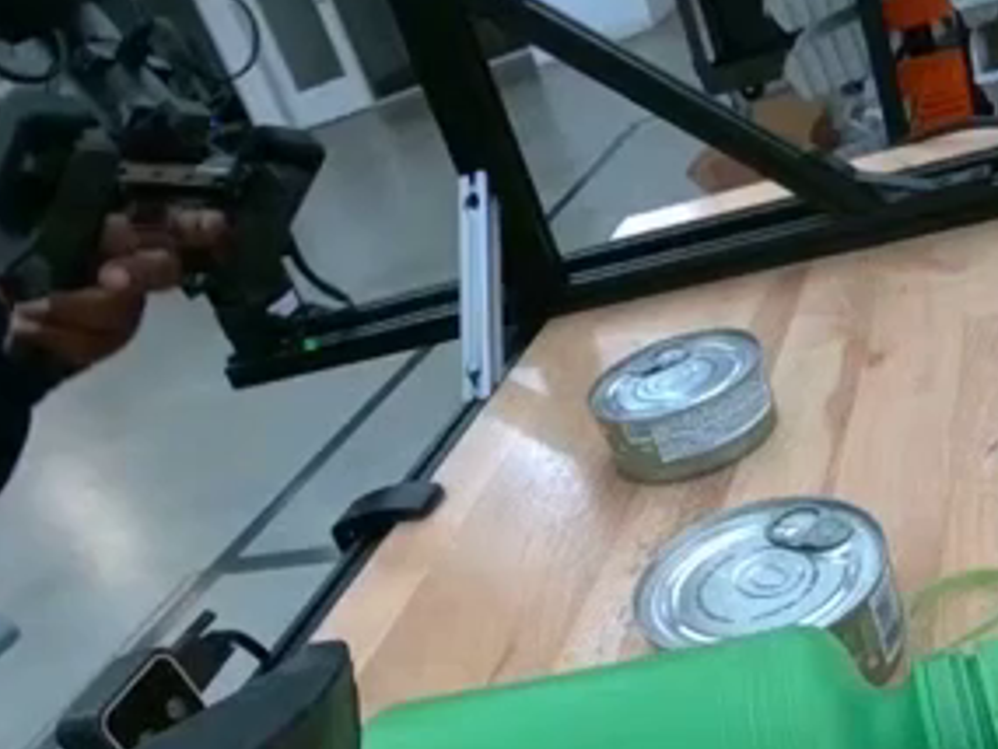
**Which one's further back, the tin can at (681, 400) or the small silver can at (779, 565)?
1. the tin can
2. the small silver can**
1.

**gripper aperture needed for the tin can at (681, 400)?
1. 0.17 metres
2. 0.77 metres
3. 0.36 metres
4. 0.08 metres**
4.

